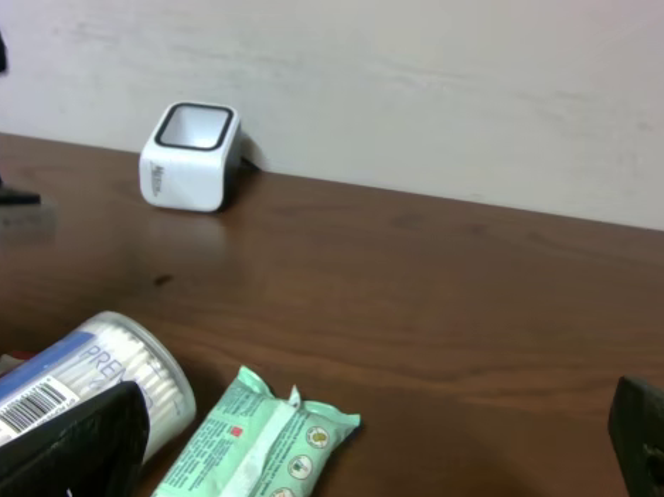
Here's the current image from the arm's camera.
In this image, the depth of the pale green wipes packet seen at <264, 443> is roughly 24cm.
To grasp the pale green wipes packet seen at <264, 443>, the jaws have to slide left.
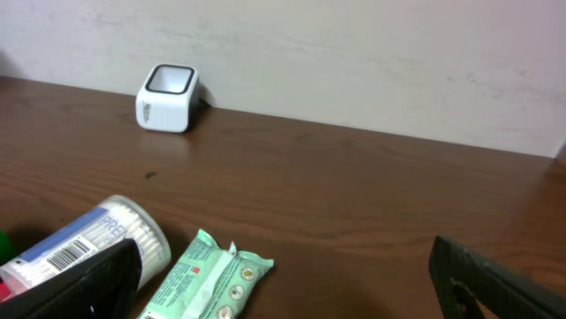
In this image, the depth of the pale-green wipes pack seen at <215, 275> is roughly 24cm.
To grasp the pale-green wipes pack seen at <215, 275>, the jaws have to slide left.
